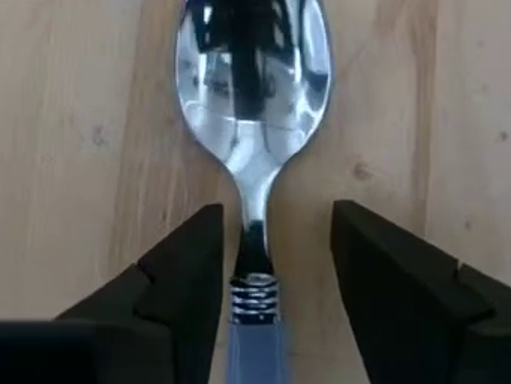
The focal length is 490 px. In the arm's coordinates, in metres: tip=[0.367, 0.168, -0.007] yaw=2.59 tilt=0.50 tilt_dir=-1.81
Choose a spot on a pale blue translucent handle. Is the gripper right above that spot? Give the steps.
Pale blue translucent handle: pixel (258, 368)
Going straight down, the gripper lands at: (276, 219)
Gap right in the image ≈ -0.002 m
Gap up in the image ≈ -0.028 m
Image right, in the arm's axes = (cos(yaw), sin(yaw)) = (cos(2.59), sin(2.59)) = (-0.852, 0.524)
Image up, in the arm's axes = (-sin(yaw), cos(yaw)) = (-0.524, -0.852)
Move = gap right * image right + gap up * image up = -0.002 * (-0.852, 0.524) + (-0.028) * (-0.524, -0.852) = (0.016, 0.023) m
Goal = tip + move = (0.367, 0.168) + (0.016, 0.023) = (0.383, 0.191) m
Distance to move = sqrt(0.016^2 + 0.023^2) = 0.028 m
Lined up (within 0.02 m)? 0.028 >= 0.02, so no
